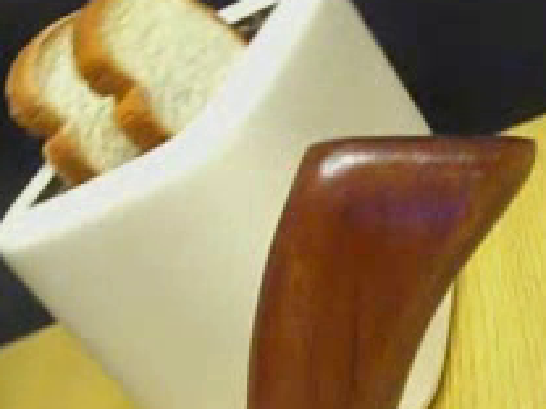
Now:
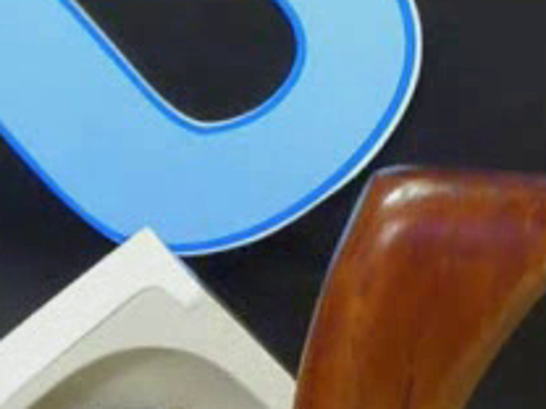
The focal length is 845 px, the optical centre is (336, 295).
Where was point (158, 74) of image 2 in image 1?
out of view
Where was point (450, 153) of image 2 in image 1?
out of view
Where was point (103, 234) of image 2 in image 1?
out of view
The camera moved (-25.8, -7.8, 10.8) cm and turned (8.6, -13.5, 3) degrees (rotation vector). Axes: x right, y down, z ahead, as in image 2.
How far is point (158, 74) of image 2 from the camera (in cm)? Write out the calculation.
In image 1: out of view, so can't triangulate
Estimated depth: about 50.2 cm
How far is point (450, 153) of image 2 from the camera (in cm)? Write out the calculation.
In image 1: out of view, so can't triangulate
Estimated depth: about 50.1 cm
